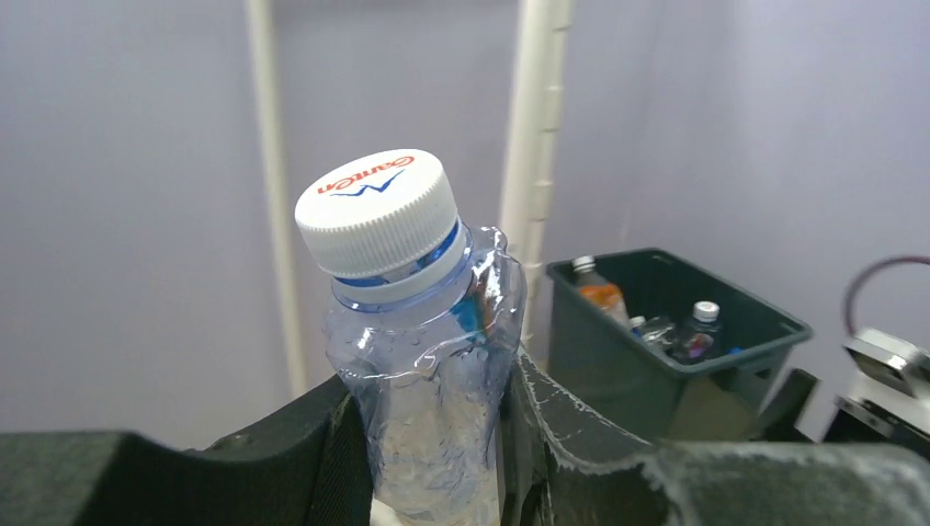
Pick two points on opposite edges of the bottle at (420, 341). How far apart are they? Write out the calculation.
True size ≈ 4.2 cm
Edges: (331, 362), (521, 318)
Size in the image = √((521 − 331)² + (362 − 318)²) = 195 px
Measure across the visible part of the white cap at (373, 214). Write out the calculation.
True size ≈ 2.9 cm
Edges: (305, 241), (449, 185)
Size in the image = √((449 − 305)² + (241 − 185)²) = 155 px
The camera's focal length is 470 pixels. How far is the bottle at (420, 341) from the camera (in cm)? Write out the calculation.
Distance = focal length × true size ÷ size in the image = 470 × 4.2 ÷ 195 = 10.1 cm
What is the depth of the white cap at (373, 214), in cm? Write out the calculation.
Distance = focal length × true size ÷ size in the image = 470 × 2.9 ÷ 155 = 8.8 cm
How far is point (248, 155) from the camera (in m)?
0.613
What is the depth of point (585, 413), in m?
0.086
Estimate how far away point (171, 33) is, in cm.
51.5
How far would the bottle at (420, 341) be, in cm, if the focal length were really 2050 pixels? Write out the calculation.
Distance = focal length × true size ÷ size in the image = 2050 × 4.2 ÷ 195 = 44.2 cm
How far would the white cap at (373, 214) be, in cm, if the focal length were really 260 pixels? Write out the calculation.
Distance = focal length × true size ÷ size in the image = 260 × 2.9 ÷ 155 = 4.9 cm
